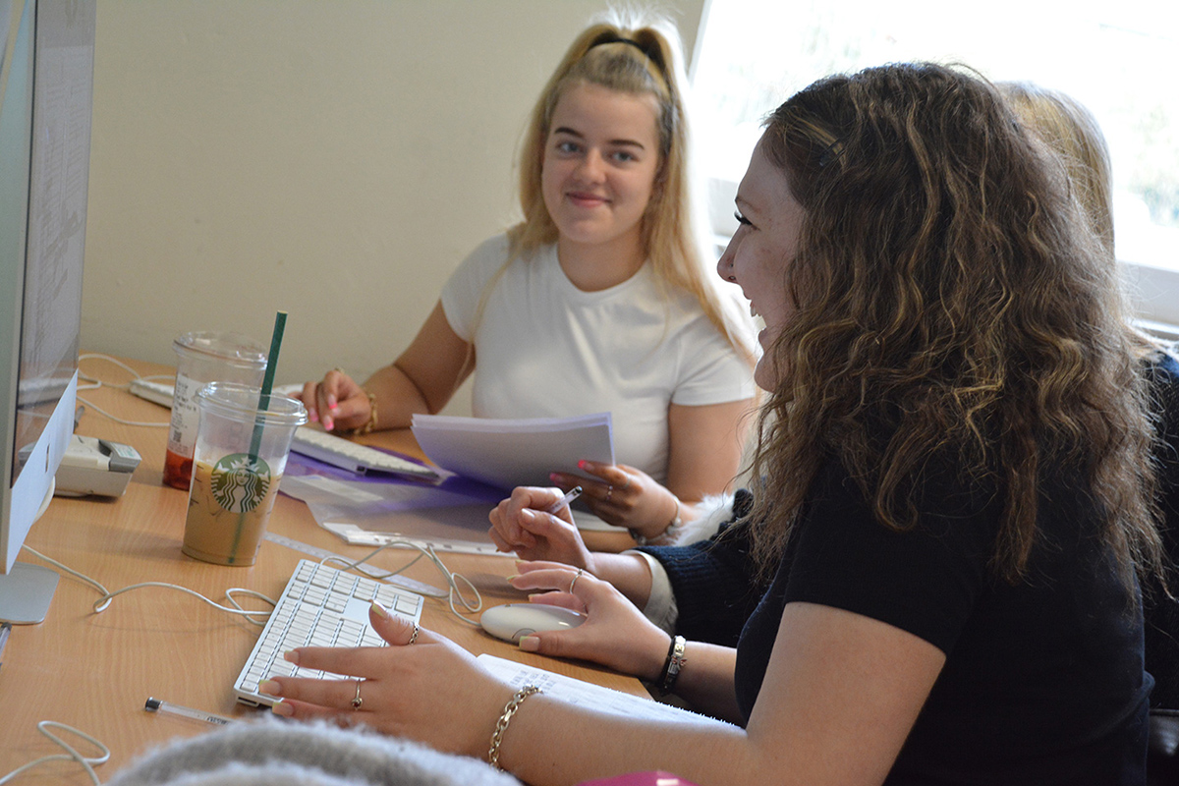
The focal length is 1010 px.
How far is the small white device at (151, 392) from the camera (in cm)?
157.4
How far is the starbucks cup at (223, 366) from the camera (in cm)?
118.9
